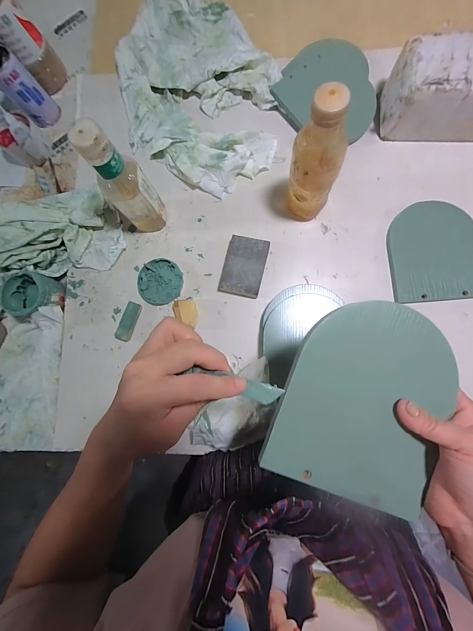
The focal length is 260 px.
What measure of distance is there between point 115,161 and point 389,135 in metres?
0.468

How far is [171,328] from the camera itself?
0.212 meters

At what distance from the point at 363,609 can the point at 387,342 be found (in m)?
0.190

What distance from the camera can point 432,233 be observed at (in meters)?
0.441

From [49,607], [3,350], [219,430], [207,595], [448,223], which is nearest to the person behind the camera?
[207,595]

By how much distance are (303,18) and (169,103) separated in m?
0.336

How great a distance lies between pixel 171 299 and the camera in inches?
18.35

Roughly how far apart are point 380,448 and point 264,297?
0.956 feet

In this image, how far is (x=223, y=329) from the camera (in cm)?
47.1

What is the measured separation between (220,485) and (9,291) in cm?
47.4

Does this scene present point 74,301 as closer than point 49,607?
No

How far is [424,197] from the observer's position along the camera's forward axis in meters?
0.463

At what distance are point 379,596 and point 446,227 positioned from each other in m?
0.500

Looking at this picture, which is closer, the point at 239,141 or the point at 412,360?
the point at 412,360

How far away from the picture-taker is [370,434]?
9.13 inches

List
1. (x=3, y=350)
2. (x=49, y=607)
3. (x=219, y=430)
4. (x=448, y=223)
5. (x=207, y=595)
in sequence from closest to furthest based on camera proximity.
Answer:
(x=207, y=595) < (x=49, y=607) < (x=219, y=430) < (x=448, y=223) < (x=3, y=350)

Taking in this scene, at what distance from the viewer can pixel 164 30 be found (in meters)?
0.546

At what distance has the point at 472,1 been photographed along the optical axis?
50.4 centimetres

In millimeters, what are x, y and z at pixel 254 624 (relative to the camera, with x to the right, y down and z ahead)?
(12, 199, 168)

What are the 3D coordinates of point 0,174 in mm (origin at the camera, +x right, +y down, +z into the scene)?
(-505, -301, 559)

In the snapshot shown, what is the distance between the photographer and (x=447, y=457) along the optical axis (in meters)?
0.204

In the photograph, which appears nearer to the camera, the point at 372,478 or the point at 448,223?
the point at 372,478

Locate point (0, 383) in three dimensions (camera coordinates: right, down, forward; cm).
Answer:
(-44.2, 12.7, 48.9)
